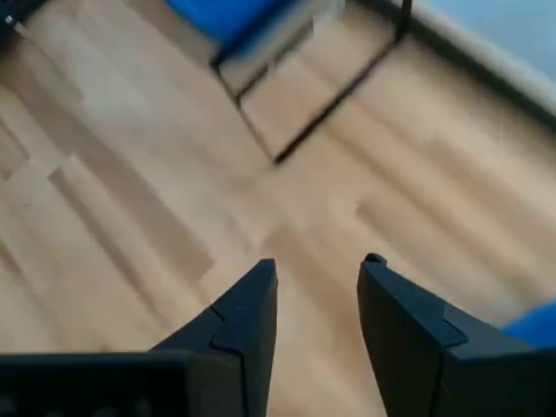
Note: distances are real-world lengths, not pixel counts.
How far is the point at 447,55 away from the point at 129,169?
375 millimetres

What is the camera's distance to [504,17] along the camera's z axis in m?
0.403

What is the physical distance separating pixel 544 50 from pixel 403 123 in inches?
6.56

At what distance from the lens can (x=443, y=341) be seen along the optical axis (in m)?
0.061

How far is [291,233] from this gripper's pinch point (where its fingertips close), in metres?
0.282

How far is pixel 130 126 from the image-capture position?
1.506ft

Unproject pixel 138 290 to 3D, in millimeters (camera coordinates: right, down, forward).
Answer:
(-150, 88, 407)

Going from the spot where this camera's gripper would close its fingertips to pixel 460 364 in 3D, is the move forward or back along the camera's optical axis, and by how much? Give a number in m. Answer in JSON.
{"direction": "back", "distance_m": 0.054}

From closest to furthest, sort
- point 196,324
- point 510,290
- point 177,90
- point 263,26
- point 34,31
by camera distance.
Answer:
1. point 196,324
2. point 263,26
3. point 510,290
4. point 177,90
5. point 34,31

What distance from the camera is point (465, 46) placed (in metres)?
0.379

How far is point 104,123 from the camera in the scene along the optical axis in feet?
1.534

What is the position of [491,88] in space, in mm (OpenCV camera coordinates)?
(220, -123, 380)

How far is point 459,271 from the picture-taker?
0.353 m

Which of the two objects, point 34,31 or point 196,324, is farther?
point 34,31

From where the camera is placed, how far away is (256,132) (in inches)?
16.72

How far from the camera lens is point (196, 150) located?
434mm

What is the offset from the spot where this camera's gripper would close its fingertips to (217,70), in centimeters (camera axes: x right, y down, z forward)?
(-5.3, -10.9, 13.6)

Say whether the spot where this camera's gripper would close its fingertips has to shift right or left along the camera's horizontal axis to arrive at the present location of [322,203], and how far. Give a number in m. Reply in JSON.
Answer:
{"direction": "right", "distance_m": 0.034}

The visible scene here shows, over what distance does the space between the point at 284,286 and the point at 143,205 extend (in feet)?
0.612

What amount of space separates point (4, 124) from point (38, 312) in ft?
0.836

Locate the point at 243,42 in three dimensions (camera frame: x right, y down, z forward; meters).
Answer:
(-0.022, -0.108, 0.244)

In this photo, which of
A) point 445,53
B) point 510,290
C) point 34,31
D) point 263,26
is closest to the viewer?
point 263,26

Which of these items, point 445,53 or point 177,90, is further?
point 177,90

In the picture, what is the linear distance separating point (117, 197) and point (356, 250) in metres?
0.277

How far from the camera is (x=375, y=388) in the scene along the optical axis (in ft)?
1.125

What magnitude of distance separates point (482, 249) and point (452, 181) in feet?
0.237

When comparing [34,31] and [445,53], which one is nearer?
[445,53]
